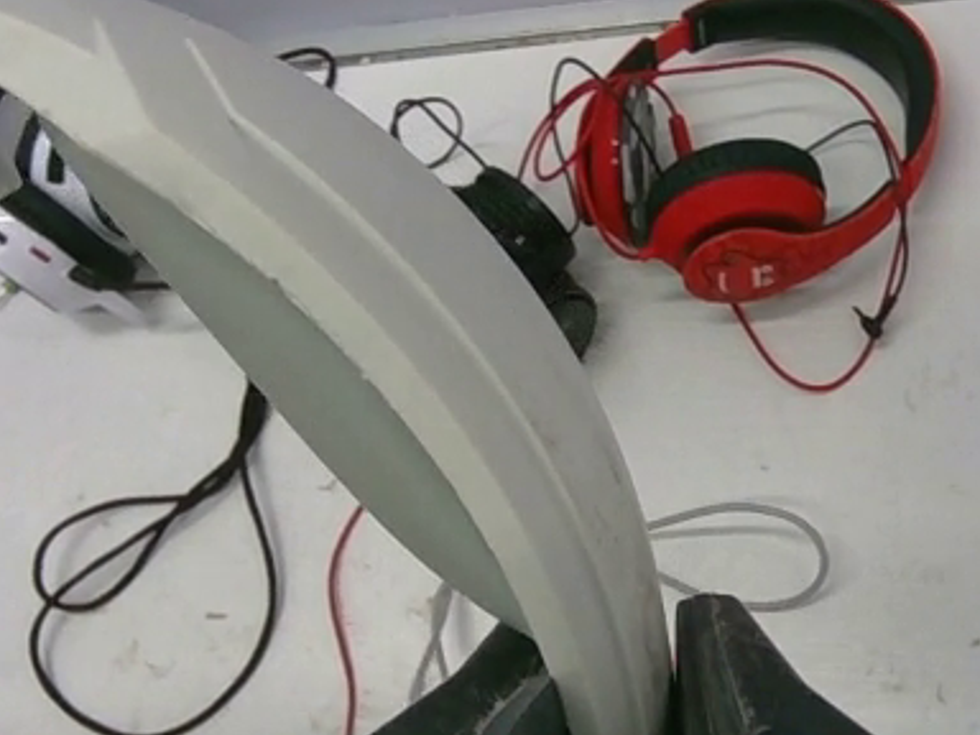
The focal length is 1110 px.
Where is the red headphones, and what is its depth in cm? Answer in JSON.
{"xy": [715, 213], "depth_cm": 52.2}
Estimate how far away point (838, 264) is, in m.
0.56
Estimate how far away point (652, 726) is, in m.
0.11
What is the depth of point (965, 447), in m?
0.54
